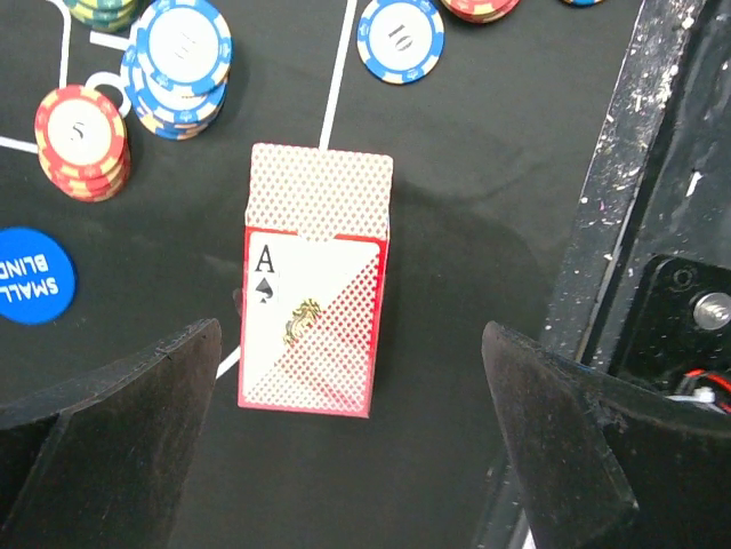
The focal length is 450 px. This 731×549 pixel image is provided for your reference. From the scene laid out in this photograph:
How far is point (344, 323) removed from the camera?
21.1 centimetres

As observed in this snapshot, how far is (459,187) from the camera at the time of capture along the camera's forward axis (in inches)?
8.69

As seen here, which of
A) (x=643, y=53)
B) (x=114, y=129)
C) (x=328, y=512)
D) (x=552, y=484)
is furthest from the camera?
(x=328, y=512)

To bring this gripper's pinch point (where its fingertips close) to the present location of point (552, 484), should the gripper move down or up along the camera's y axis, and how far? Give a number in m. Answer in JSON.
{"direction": "down", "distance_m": 0.028}

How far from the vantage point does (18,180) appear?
218 mm

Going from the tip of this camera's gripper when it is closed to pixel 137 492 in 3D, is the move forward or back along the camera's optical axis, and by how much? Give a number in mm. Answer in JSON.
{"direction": "back", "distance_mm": 54}

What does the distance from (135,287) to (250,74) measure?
121 mm

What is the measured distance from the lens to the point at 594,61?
0.21m

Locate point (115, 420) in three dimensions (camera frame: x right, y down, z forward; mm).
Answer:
(-47, 28, 86)

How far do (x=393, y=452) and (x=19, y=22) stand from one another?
0.923 feet

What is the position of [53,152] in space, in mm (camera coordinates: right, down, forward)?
(-137, -57, 200)

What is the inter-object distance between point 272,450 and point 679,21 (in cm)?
30.4

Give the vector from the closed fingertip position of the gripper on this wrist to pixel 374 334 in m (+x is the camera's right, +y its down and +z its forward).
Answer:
(0.010, 0.009, 0.063)

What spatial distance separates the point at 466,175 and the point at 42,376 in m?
0.25

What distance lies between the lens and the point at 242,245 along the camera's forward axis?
0.23 meters

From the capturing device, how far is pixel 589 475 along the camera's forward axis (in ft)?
0.28

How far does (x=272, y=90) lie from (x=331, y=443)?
186 millimetres

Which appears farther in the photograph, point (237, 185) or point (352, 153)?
point (237, 185)

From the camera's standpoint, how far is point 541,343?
24.7 centimetres

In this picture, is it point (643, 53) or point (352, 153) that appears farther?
point (643, 53)

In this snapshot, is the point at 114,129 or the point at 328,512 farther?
the point at 328,512

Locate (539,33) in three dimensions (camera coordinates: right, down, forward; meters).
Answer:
(0.085, -0.114, 0.207)

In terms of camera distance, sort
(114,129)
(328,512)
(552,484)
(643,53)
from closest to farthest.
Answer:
(552,484) → (114,129) → (643,53) → (328,512)

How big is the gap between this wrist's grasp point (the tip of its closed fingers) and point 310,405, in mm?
86

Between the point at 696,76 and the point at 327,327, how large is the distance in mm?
219

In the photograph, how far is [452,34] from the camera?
0.21 metres

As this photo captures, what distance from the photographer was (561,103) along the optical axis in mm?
213
